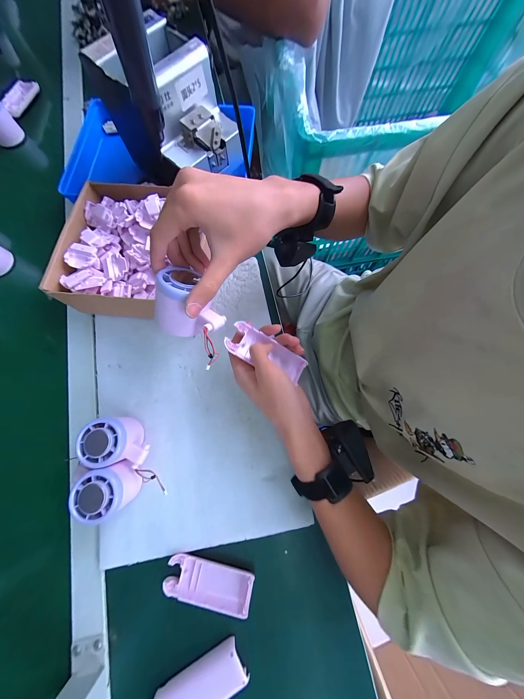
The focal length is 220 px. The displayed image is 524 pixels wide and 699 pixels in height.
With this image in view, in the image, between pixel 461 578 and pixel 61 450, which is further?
pixel 61 450

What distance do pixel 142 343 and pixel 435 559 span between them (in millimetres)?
421

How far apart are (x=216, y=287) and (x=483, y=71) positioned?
1.150 meters

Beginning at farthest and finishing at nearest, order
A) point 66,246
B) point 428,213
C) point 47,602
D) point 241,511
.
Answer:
point 47,602 → point 66,246 → point 241,511 → point 428,213

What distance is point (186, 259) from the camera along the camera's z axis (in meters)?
0.240

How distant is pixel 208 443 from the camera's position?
0.303 meters

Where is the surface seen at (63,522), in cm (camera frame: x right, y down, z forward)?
(-58.3, 51.0, 65.8)

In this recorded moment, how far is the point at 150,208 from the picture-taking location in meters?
0.333

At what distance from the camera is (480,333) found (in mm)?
183

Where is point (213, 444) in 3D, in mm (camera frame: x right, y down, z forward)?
(-65, 129, 302)

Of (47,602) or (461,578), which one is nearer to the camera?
(461,578)

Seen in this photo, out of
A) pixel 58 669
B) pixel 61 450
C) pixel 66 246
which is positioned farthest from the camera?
pixel 61 450

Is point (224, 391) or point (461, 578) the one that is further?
point (224, 391)

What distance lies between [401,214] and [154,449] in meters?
0.431

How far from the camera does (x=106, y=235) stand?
1.111 feet

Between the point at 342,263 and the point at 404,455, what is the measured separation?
0.654 meters

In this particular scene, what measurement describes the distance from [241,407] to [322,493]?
148mm

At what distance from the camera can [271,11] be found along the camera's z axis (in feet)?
1.371

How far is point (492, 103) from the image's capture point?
0.186m

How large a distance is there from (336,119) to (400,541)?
0.963 m

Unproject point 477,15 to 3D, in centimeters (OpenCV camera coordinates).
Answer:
(54.9, -85.0, 56.9)

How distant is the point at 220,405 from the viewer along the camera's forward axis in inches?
12.83

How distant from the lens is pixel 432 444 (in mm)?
215
